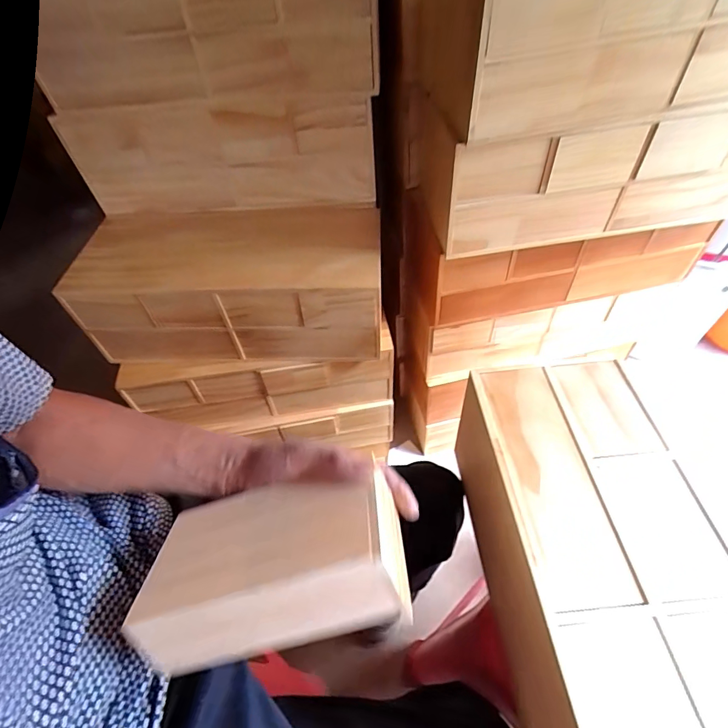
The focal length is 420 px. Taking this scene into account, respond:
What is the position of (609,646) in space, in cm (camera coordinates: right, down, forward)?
(17.4, 20.0, 29.4)

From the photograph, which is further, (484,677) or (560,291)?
(560,291)

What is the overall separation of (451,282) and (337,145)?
0.281 m

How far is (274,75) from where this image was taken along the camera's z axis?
1.975 feet

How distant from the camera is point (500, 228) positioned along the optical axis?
0.562 metres

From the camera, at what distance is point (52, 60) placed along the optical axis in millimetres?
602

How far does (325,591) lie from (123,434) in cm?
23.9

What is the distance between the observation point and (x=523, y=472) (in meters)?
0.377

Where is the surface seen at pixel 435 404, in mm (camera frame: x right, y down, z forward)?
(156, 89, 906)

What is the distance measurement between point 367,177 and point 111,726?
746 millimetres

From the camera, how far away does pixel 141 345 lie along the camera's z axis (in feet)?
2.273

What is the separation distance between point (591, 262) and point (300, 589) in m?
0.626

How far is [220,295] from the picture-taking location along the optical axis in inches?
23.68

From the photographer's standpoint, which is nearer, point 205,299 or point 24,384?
point 24,384

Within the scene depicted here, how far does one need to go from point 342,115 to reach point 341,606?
0.627 m

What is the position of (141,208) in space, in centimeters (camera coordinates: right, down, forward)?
(-37.7, -26.4, 70.4)

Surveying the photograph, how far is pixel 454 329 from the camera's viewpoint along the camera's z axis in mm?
740

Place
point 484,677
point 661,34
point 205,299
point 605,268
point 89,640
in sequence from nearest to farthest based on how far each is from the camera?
point 89,640
point 661,34
point 484,677
point 205,299
point 605,268

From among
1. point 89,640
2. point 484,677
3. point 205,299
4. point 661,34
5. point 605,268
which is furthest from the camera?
point 605,268

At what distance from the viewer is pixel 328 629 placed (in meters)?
0.297

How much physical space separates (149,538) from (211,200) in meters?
0.540

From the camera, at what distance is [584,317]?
2.542 ft

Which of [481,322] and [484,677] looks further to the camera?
[481,322]
